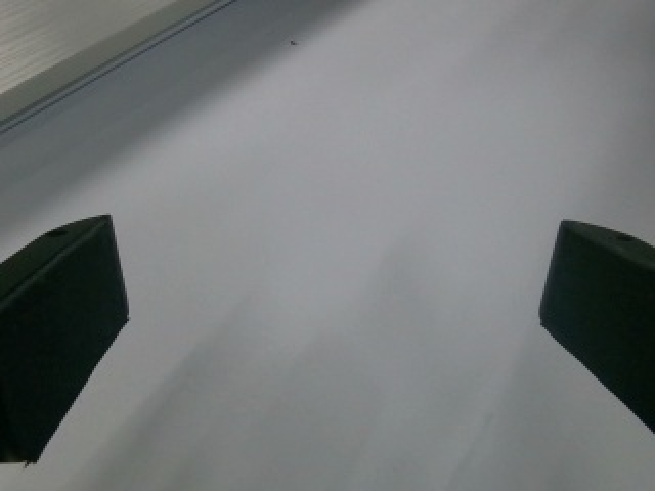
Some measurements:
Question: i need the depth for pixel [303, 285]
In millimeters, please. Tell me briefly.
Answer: The estimated depth of pixel [303, 285] from the camera is 142 mm.

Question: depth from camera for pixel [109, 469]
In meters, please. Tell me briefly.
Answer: Seen from the camera, pixel [109, 469] lies at a depth of 0.11 m.

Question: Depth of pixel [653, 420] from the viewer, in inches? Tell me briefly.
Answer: The distance from the camera to pixel [653, 420] is 3 in.

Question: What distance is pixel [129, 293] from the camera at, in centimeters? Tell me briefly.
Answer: The range from the camera to pixel [129, 293] is 13 cm.

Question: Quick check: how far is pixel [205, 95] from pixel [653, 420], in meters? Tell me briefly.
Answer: Straight-line distance, pixel [205, 95] to pixel [653, 420]: 0.18 m.

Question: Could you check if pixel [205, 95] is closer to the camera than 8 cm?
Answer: no

